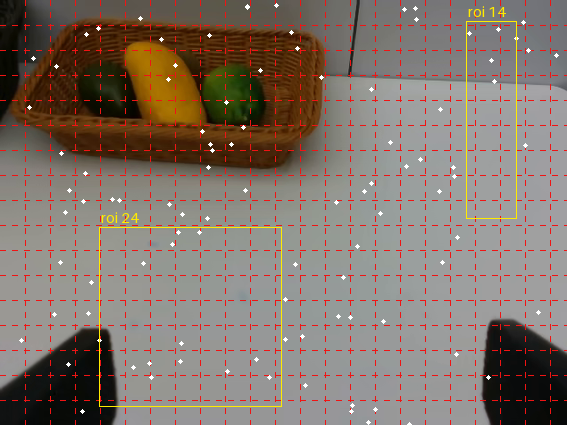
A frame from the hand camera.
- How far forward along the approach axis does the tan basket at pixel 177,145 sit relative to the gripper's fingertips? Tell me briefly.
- The tan basket at pixel 177,145 is 40.0 centimetres ahead.
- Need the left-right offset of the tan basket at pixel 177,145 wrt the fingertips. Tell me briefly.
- 10.3 centimetres left, approximately.
